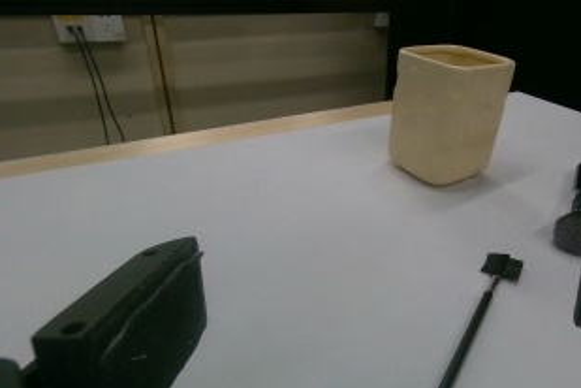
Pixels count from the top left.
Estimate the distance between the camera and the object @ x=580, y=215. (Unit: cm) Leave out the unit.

30.2

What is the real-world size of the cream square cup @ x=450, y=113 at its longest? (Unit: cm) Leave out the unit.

13.7

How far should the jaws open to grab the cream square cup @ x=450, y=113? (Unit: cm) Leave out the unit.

9.6

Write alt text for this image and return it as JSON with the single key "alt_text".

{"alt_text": "Robot gripper's view of a white table with a pale square-sided cup and a slim black tool"}

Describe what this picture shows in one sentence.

A cream, square-sided cup stands on a white tabletop with a thin black tool lying nearby, while dark gripper parts show at the edges and a wall outlet with two cords is in the background.

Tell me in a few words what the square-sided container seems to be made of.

Glazed ceramic, by the look of it

